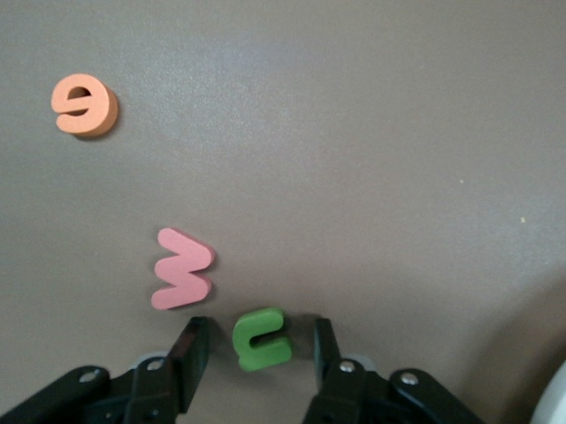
how far is point <182, 131> from point <521, 328> in real life
Use a full sentence.
In the real scene, point <521, 328> and point <182, 131> are separated by 7 inches, point to point.

In the actual world, point <25, 94> is how far from point <500, 36>? Use a full sentence.
The vector from point <25, 94> to point <500, 36> has a length of 9 inches.

What's the distance to point <500, 36> from the camera position? Use a full sentence.
In this image, the depth of point <500, 36> is roughly 6 inches.

How distant is point <492, 72> from point <498, 182>? Use a full sentence.
distance from point <498, 182> to point <492, 72> is roughly 2 inches

